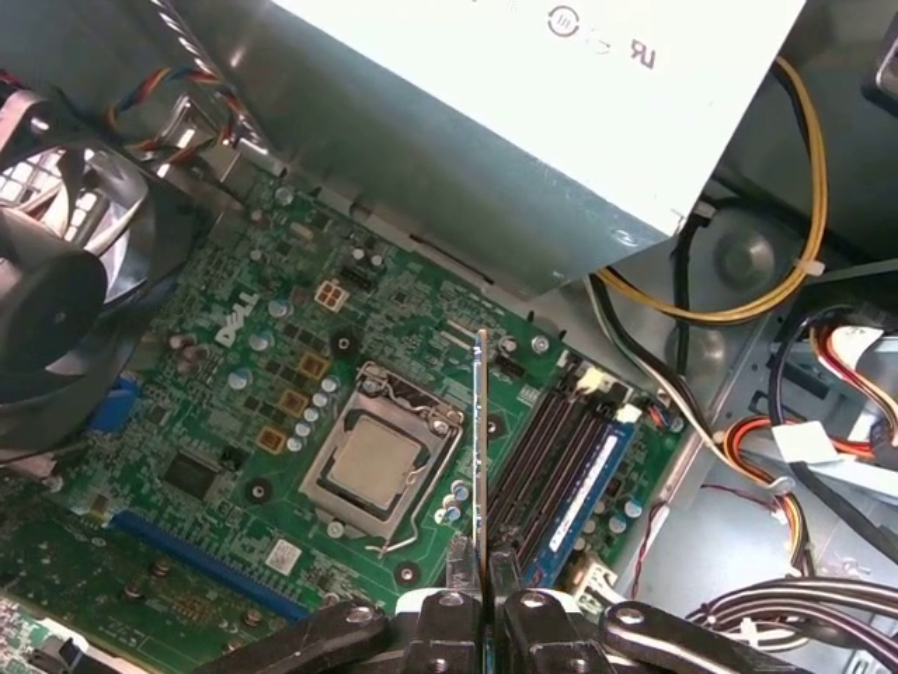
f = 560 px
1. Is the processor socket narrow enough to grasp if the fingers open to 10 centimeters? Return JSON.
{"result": true}
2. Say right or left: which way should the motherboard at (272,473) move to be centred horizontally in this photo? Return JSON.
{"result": "right"}
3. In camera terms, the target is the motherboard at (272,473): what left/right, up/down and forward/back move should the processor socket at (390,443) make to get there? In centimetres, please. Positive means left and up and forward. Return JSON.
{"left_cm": 5.3, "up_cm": -1.4, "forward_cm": 0.2}
